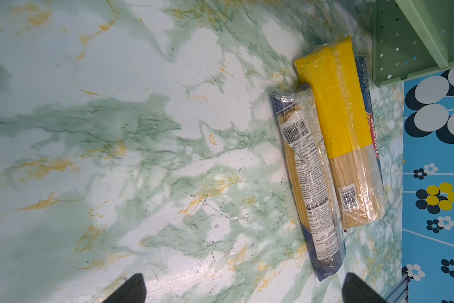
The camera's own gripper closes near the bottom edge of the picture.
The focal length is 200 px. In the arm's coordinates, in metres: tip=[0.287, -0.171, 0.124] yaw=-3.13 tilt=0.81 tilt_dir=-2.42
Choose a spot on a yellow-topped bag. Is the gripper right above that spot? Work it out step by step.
Yellow-topped bag: pixel (327, 68)
Spot straight below the gripper: (162, 231)
Offset right in the image ~ 0.203 m
Offset up in the image ~ 0.183 m
Image right, in the arm's axes = (cos(yaw), sin(yaw)) = (cos(-3.13), sin(-3.13)) = (-1.000, -0.012)
Image up, in the arm's axes = (-sin(yaw), cos(yaw)) = (0.012, -1.000)
Move = offset right * image right + offset up * image up = 0.203 * (-1.000, -0.012) + 0.183 * (0.012, -1.000) = (-0.201, -0.185) m
New position = tip + move = (0.287, -0.171) + (-0.201, -0.185) = (0.086, -0.356) m
Length of the move = sqrt((-0.201)**2 + (-0.185)**2) = 0.273 m
Lined up (within 0.02 m)? 0.273 >= 0.02, so no
